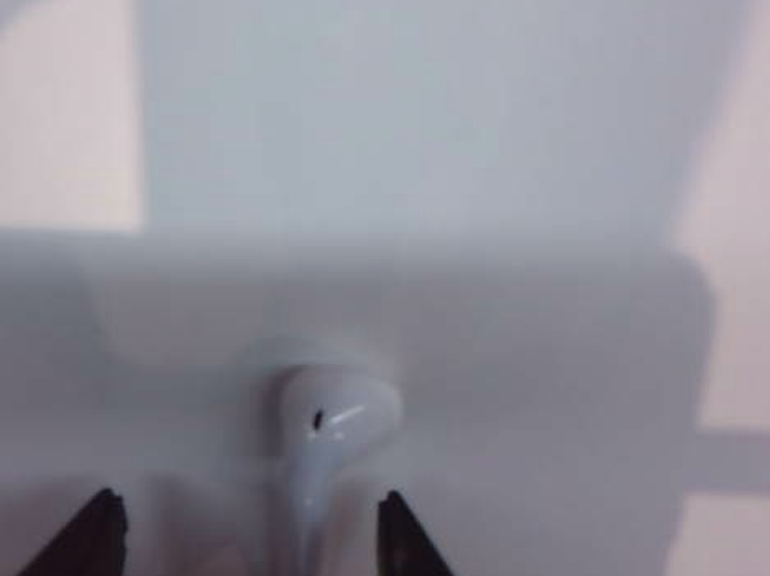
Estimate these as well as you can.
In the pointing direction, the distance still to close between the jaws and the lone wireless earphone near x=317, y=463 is 1.2 centimeters.
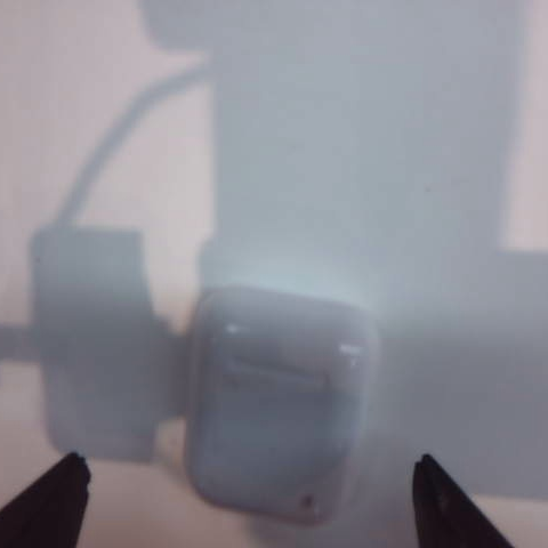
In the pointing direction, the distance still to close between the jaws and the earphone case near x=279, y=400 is 2.7 centimeters.
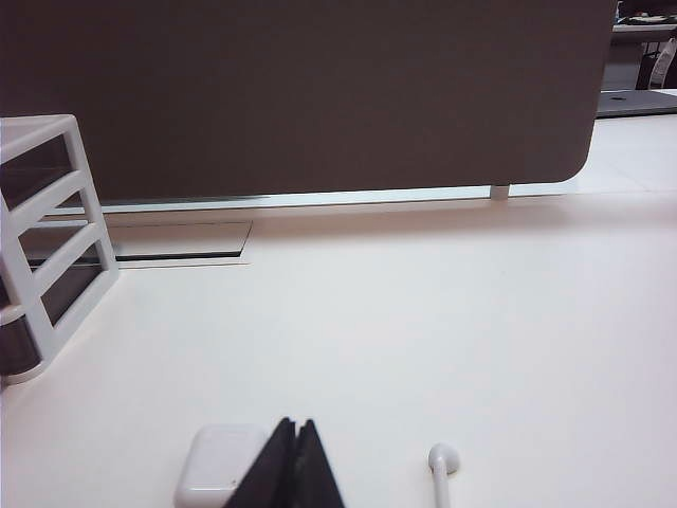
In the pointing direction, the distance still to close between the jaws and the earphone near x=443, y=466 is 10.7 centimeters.
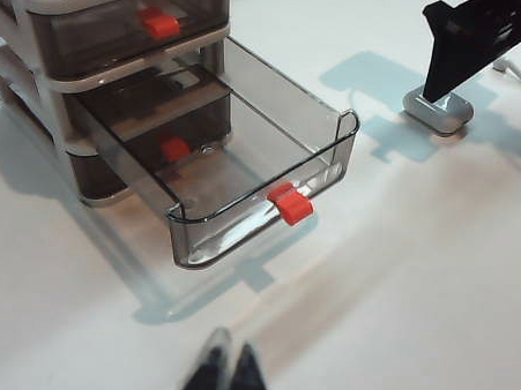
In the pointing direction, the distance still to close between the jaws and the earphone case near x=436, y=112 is 34.8 centimeters.
